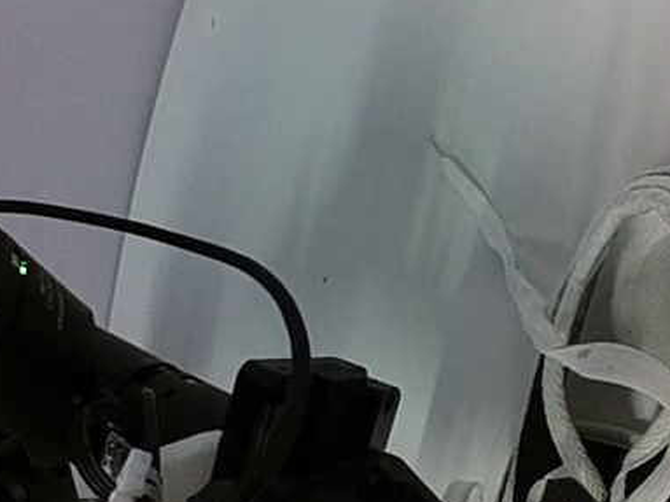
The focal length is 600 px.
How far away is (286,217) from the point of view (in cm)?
39.7

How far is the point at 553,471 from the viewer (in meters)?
0.17

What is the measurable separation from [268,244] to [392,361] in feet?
0.45

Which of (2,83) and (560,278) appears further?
(2,83)

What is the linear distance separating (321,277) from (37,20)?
1.337 feet

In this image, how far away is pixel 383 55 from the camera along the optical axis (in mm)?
342

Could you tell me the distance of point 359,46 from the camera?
36.0 centimetres

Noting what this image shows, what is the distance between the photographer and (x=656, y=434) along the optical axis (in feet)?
0.44

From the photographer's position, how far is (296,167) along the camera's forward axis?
1.291ft

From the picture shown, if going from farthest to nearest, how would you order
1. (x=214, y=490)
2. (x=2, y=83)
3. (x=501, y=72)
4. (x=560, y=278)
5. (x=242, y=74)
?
(x=2, y=83) > (x=242, y=74) > (x=501, y=72) > (x=560, y=278) > (x=214, y=490)

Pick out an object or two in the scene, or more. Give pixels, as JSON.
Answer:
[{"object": "black cable", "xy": [188, 242]}]

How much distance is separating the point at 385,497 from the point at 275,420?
0.148 feet

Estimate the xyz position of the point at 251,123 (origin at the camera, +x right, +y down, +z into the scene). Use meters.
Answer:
(-0.065, -0.096, 0.447)

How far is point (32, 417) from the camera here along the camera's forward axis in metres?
0.17

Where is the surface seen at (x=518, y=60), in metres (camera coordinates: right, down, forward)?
(0.087, -0.091, 0.268)

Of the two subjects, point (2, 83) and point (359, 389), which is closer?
point (359, 389)

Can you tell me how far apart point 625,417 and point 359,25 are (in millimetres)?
283

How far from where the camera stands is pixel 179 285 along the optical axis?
0.51m
